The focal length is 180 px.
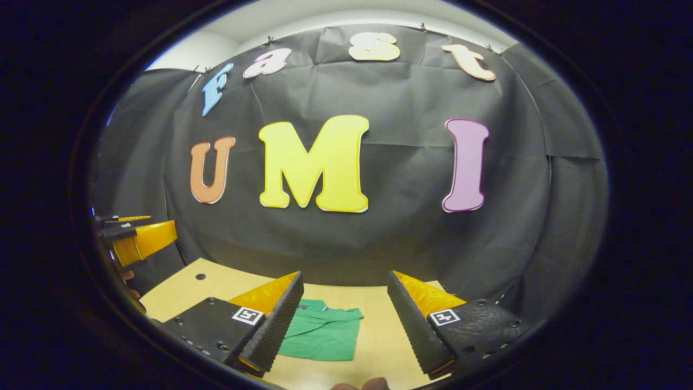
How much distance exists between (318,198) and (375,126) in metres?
0.279

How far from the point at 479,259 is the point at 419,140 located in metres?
0.525

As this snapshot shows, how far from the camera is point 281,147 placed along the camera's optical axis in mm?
470

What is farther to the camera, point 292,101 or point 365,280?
point 365,280

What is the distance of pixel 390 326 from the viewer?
0.357 meters

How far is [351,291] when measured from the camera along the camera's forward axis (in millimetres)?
543

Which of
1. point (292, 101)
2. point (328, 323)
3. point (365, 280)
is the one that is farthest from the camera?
point (365, 280)

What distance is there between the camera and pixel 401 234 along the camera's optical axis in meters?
0.476

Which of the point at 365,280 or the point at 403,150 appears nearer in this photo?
the point at 403,150

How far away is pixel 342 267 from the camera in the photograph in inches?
20.85

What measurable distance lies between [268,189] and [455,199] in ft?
1.816

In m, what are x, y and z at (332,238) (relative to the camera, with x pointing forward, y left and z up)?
(0.496, 0.044, -0.129)

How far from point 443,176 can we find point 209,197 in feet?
2.671

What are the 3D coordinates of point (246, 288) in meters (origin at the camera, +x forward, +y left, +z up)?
(0.477, 0.378, -0.376)

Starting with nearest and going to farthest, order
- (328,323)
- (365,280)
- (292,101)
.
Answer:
1. (328,323)
2. (292,101)
3. (365,280)

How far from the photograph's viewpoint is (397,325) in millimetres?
357

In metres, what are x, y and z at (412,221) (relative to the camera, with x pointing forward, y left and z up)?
(0.461, -0.182, -0.069)

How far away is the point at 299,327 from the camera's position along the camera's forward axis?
13.50 inches

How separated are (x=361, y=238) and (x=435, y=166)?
0.310 meters

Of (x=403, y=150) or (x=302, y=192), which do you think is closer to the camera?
(x=403, y=150)

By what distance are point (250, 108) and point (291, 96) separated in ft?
0.546

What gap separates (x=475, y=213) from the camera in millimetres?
429

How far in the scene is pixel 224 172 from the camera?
19.82 inches
